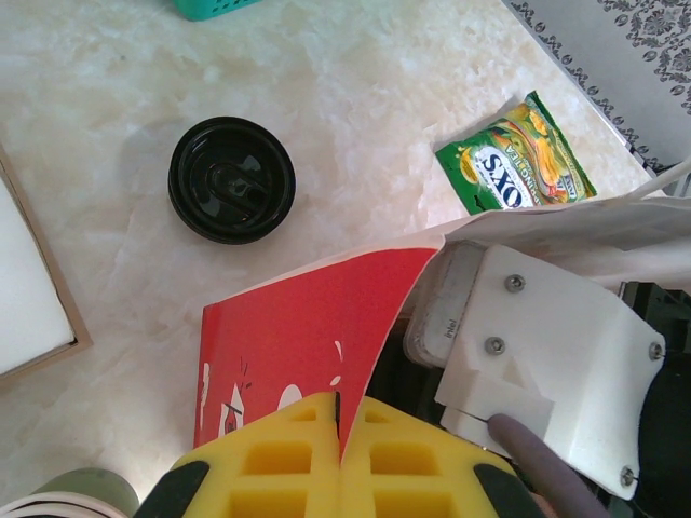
In the camera's frame, moving the loose black lid at <231, 179> to where the wood-framed white board at <27, 291> is takes 92 millimetres left, 78 millimetres down and 85 millimetres back.
Answer: to be horizontally centred in the photo, the green snack packet moves left.
the wood-framed white board at <27, 291> is the destination; in depth from the camera, the green snack packet goes closer
Vertical direction in the photo, the wood-framed white board at <27, 291> to the green snack packet: up.
